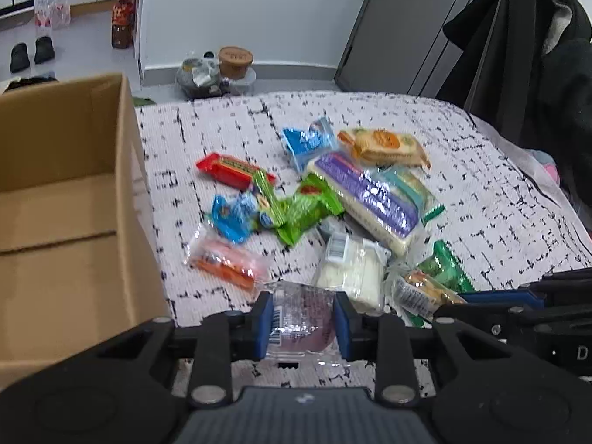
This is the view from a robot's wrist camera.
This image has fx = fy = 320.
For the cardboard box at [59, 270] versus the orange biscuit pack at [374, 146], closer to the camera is the cardboard box.
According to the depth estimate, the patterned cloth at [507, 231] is 33 centimeters from the camera.
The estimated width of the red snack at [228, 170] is 3 centimeters.
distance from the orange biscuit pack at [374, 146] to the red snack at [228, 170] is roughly 15 centimeters
